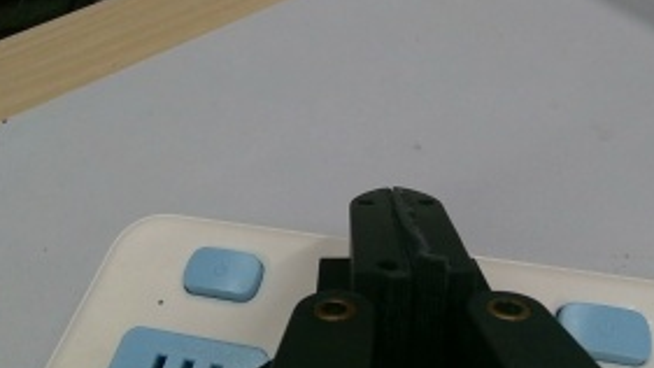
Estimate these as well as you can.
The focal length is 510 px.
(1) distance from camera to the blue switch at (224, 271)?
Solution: 11.7 cm
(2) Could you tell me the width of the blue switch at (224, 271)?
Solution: 1.2 cm
